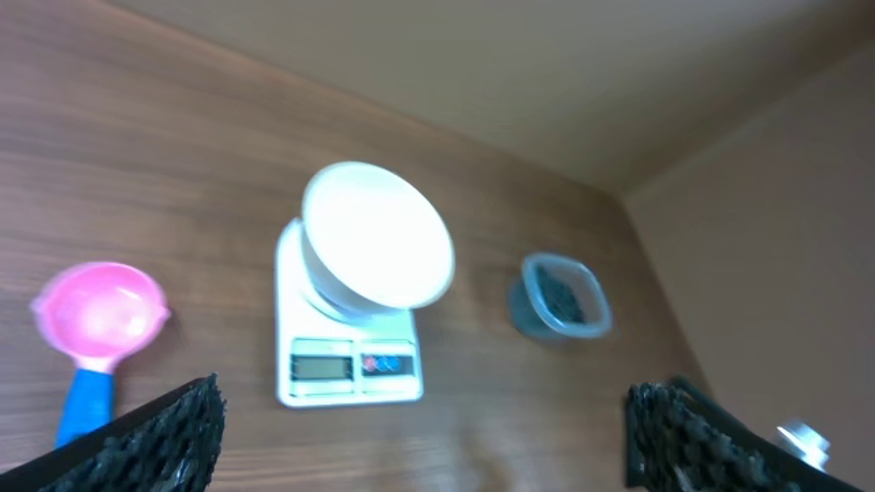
Prompt: If the goal is to get the scoop @ (x=99, y=306) farther from the photo's vertical midline, should I tap its left or right side?
Response: right

Prompt: Would the scoop @ (x=99, y=306) be cut away before the middle if you cropped the photo bit by bit from its right side?
Response: no

